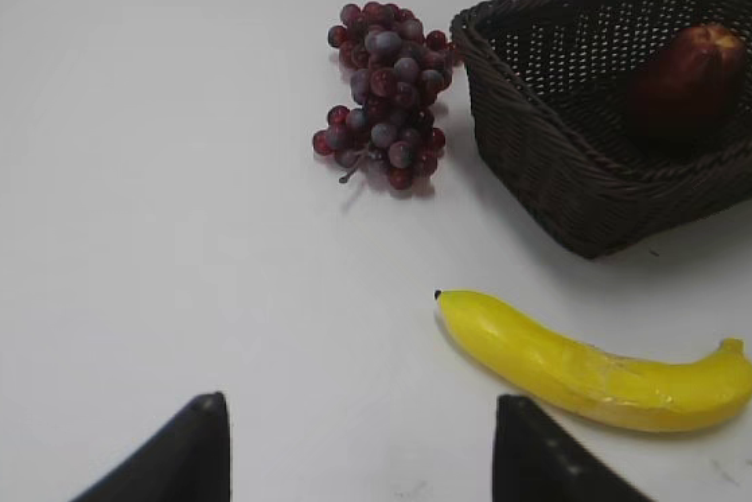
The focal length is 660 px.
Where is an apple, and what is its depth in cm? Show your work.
Pixel: (686, 77)
Edges: (659, 53), (722, 122)
Size in the image = √((722 − 659)² + (122 − 53)²) = 93 px
True size ≈ 6.6 cm
Distance from the camera = focal length × true size ÷ size in the image = 660 × 6.6 ÷ 93 = 46.8 cm
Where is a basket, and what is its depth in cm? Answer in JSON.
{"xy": [549, 181], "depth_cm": 40.3}
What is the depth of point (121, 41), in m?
0.550
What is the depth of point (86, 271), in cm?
39.8
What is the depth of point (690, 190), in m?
0.374
